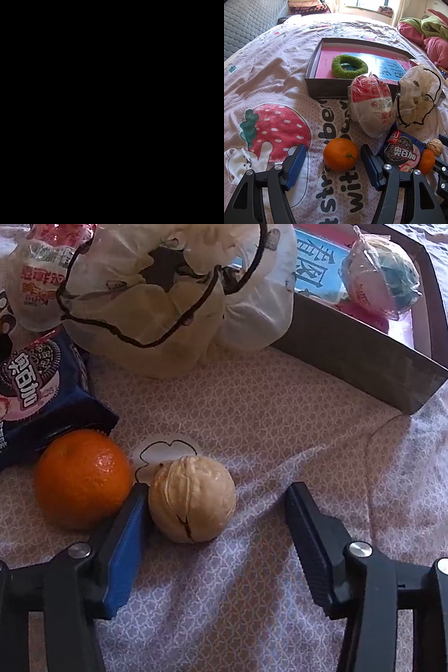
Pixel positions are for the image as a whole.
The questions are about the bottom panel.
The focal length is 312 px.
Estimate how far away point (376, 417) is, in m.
0.146
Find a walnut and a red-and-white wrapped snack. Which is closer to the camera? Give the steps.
Walnut: pixel (192, 499), depth ≈ 9.9 cm
Red-and-white wrapped snack: pixel (47, 268), depth ≈ 12.2 cm
Compare the depths: 9.9 < 12.2
Closer to the camera: walnut
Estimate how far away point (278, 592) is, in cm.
10.1
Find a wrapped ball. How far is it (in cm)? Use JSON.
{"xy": [380, 279], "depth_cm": 14.7}
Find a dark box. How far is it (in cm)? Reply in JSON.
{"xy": [386, 368], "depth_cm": 14.2}
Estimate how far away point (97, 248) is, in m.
0.115
